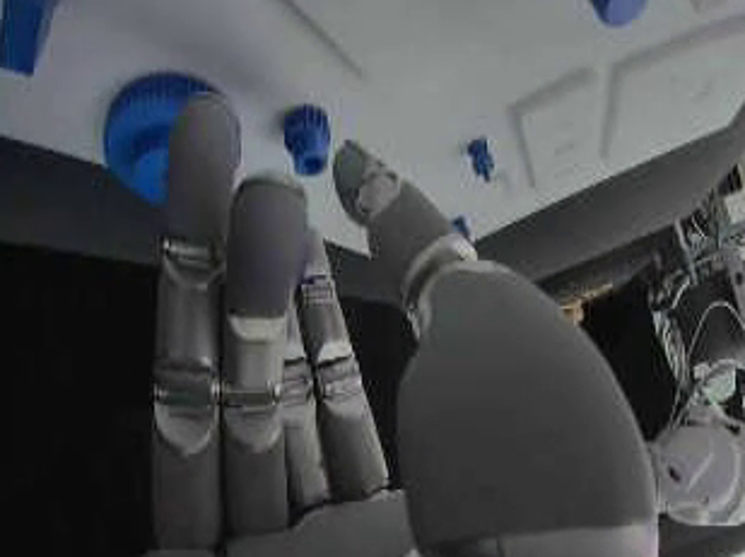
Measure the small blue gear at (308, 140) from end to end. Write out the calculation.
Actual size ≈ 2.6 cm
Endpoints: (300, 106), (317, 173)
Size in the image = √((317 - 300)² + (173 - 106)²) = 69 px
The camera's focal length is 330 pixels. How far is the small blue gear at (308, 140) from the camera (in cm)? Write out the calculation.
Depth = focal length × actual size / size in the image = 330 × 2.6 / 69 = 12.4 cm
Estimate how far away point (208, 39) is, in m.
0.090
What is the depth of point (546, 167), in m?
0.217
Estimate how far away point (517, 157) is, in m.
0.212
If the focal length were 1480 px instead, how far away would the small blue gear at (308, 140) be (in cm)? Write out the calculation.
Depth = focal length × actual size / size in the image = 1480 × 2.6 / 69 = 55.8 cm
